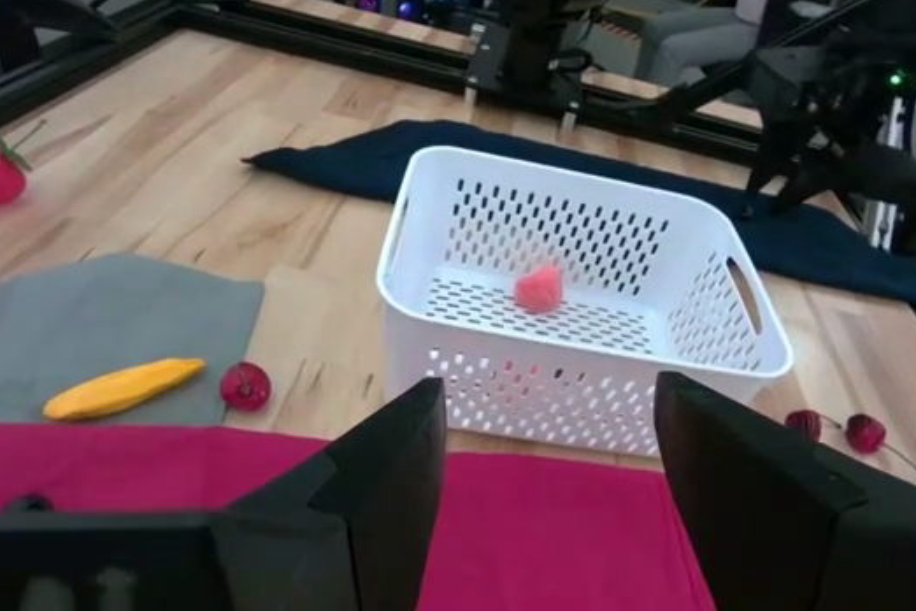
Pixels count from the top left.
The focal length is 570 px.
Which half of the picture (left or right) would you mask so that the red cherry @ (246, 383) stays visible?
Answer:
Right
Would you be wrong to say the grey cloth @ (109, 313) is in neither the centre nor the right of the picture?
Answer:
No
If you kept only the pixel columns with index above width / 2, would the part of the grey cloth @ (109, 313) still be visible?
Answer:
No
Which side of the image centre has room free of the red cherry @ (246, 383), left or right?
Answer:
Right
